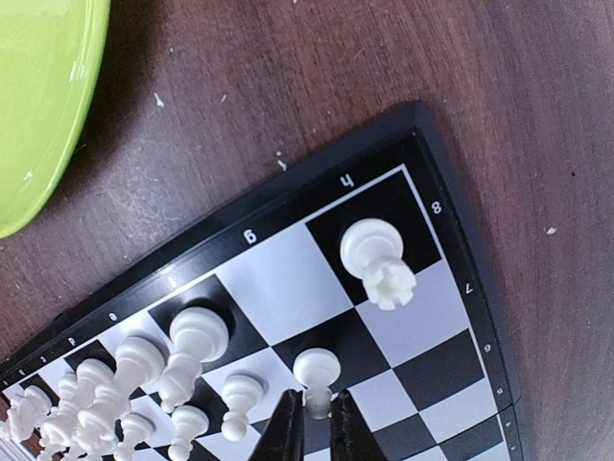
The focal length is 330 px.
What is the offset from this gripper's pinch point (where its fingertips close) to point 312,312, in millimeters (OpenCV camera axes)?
(-2, -28, 9)

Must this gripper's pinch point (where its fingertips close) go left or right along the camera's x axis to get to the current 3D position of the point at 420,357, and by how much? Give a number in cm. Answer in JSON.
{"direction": "right", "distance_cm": 3.8}

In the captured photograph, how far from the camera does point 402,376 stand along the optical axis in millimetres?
110

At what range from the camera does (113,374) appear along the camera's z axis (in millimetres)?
109

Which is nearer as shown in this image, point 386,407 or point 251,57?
point 251,57

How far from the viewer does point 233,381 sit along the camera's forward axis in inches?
4.16

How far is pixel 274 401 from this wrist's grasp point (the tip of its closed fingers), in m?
0.029

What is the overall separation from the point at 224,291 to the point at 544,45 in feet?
0.488

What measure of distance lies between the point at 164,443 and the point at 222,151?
138 mm

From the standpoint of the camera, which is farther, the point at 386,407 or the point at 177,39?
the point at 386,407

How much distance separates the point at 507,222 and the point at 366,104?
0.070m

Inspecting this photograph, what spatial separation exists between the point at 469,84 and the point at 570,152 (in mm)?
55

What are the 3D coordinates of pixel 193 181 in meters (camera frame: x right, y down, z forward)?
(-0.040, -0.016, 0.105)

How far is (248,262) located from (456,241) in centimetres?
6.4

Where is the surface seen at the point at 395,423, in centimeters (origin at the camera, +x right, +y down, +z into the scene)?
(3.6, 8.3, 11.9)

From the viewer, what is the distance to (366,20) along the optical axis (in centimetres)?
9.0

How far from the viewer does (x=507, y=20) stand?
0.289 feet

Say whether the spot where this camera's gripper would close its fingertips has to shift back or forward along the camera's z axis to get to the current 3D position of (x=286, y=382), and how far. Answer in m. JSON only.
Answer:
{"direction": "forward", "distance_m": 0.018}

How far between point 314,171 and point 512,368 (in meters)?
0.118

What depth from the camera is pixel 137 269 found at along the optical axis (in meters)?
0.097

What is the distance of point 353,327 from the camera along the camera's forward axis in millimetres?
103

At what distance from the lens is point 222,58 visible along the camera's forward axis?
0.306ft

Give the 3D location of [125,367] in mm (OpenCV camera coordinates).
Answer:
(-64, 48, 93)

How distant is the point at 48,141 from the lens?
0.293ft
